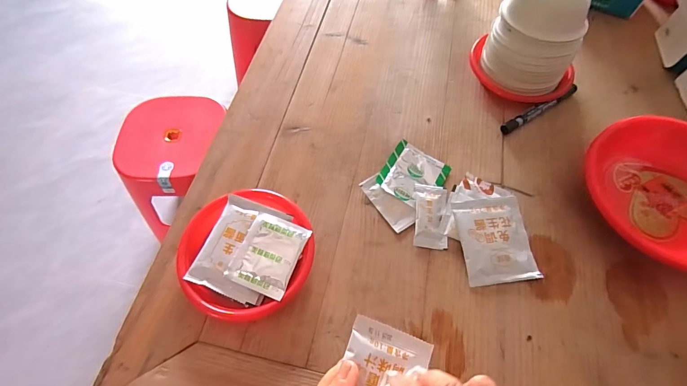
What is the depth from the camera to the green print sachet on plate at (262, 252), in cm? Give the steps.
Edge pixels: (283, 219), (251, 289)
True span across the line of sight ≈ 8.2 cm
Span in the image = sqrt((283 - 251)^2 + (289 - 219)^2) = 77 px
Focal length ≈ 360 px
Distance from the camera = focal length * true span / span in the image = 360 * 8.2 / 77 = 38.3 cm
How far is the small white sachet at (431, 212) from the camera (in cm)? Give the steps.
Edge pixels: (431, 185), (430, 249)
True span across the line of sight ≈ 7.5 cm
Span in the image = sqrt((431 - 430)^2 + (249 - 185)^2) = 64 px
Distance from the camera = focal length * true span / span in the image = 360 * 7.5 / 64 = 42.2 cm
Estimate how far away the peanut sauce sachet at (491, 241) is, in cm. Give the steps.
Edge pixels: (488, 197), (508, 283)
True span across the line of sight ≈ 9.9 cm
Span in the image = sqrt((508 - 488)^2 + (283 - 197)^2) = 88 px
Distance from the camera = focal length * true span / span in the image = 360 * 9.9 / 88 = 40.5 cm
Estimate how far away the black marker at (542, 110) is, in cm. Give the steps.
Edge pixels: (501, 132), (577, 86)
True span across the line of sight ≈ 12.1 cm
Span in the image = sqrt((577 - 501)^2 + (132 - 86)^2) = 89 px
Distance from the camera = focal length * true span / span in the image = 360 * 12.1 / 89 = 48.9 cm
